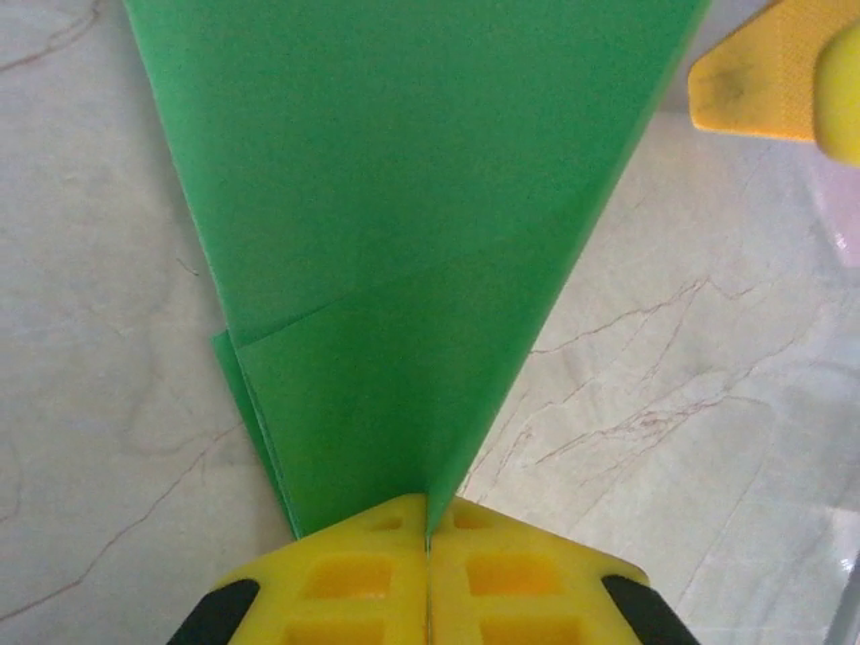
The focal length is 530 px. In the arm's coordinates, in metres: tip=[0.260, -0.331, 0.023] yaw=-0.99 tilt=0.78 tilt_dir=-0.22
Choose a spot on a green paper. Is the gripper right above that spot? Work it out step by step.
Green paper: at (403, 229)
Going straight down, the gripper lands at: (411, 516)
Gap right in the picture ~ -0.004 m
Gap up in the picture ~ 0.053 m
Picture right, in the arm's axes = (cos(yaw), sin(yaw)) = (cos(-0.99), sin(-0.99)) = (0.549, -0.836)
Picture up, in the arm's axes = (-sin(yaw), cos(yaw)) = (0.836, 0.549)
Move = gap right * picture right + gap up * picture up = -0.004 * (0.549, -0.836) + 0.053 * (0.836, 0.549) = (0.042, 0.032) m
New position = tip + move = (0.260, -0.331) + (0.042, 0.032) = (0.302, -0.299) m
Distance to move = sqrt(0.042**2 + 0.032**2) = 0.053 m
Lined up (within 0.02 m)? 0.053 >= 0.02, so no
